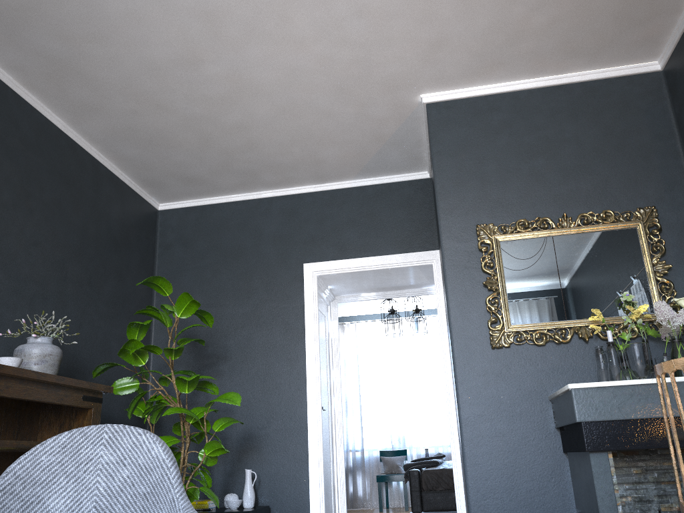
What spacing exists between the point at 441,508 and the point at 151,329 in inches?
130

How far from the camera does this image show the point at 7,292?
11.3 feet

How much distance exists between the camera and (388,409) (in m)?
8.97

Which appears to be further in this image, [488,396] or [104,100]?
[104,100]

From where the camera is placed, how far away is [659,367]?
49.1 inches

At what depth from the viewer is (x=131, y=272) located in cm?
486

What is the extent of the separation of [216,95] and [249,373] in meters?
2.20

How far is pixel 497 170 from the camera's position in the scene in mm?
3766

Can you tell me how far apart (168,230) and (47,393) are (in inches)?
99.0

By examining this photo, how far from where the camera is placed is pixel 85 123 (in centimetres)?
413

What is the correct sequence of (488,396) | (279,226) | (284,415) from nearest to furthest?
1. (488,396)
2. (284,415)
3. (279,226)

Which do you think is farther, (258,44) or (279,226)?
(279,226)

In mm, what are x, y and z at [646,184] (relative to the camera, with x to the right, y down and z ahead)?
(1839, -490, 3572)

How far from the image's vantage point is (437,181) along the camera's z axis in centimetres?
382

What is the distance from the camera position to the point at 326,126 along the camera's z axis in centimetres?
432

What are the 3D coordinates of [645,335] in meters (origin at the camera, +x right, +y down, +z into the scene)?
(1.66, 0.38, 3.24)

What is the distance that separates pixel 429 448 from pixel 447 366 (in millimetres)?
4631

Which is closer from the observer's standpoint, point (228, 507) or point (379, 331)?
point (228, 507)

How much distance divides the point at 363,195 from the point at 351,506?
18.0ft

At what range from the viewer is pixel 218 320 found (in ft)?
16.5

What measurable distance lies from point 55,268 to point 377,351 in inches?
240

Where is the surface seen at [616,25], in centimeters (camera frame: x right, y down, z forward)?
(159, -139, 342)

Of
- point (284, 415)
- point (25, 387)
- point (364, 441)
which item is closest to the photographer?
point (25, 387)
